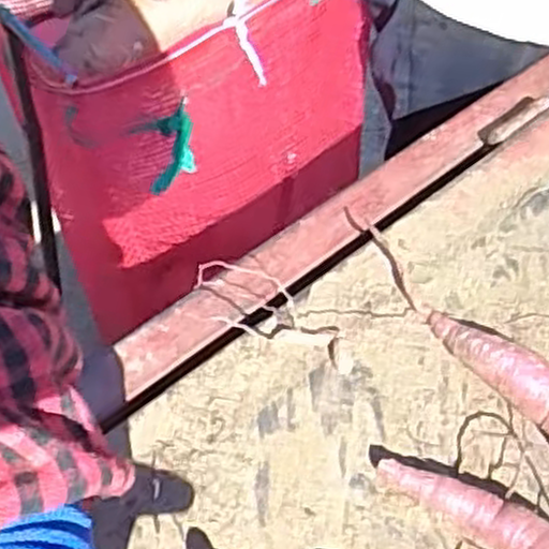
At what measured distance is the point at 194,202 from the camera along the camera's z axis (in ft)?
2.322

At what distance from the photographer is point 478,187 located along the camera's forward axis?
1.884ft

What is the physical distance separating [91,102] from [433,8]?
10.64 inches

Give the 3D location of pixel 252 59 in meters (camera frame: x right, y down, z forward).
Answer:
(-0.017, -0.171, 0.672)

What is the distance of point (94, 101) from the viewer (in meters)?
0.629

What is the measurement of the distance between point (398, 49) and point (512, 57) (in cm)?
9.7

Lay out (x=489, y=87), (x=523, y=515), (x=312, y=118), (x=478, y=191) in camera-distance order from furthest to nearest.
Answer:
(x=312, y=118)
(x=489, y=87)
(x=478, y=191)
(x=523, y=515)

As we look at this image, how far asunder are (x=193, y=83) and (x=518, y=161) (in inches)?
10.05

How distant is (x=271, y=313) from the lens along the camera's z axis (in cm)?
51.3

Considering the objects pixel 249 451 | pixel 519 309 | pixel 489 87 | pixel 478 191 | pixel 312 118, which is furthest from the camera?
pixel 312 118

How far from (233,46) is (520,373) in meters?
0.355

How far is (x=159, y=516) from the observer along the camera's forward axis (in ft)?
1.429

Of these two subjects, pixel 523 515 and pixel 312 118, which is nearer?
pixel 523 515

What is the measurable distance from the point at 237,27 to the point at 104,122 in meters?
0.125

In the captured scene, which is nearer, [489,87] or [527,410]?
[527,410]

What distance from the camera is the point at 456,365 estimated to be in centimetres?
48.6

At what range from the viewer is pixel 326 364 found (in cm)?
48.7

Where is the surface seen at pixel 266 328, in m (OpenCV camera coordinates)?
(-0.005, 0.033, 0.506)

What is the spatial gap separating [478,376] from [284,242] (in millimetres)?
171

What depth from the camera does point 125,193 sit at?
0.669m

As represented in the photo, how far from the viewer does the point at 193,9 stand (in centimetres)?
67.7

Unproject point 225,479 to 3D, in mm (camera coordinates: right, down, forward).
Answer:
(-26, 110, 449)
